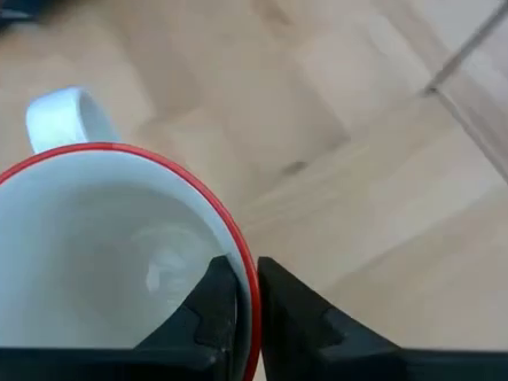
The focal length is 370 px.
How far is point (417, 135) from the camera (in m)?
0.278
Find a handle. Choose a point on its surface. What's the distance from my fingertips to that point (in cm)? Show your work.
Where the fingertips would meet: pixel (241, 272), depth ≈ 11.0 cm
Handle: pixel (67, 111), depth ≈ 11.2 cm
Forward = object depth − fingertip depth = 11.2 − 11.0 = 0.2 cm
Right of the fingertips ≈ -5.3 cm
Down from the fingertips ≈ -4.8 cm
Distance = √(forward² + right² + down²) = √(0.2² + (-5.3)² + (-4.8)²) = 7.2 cm
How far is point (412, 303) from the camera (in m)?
0.260
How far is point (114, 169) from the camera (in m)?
0.106
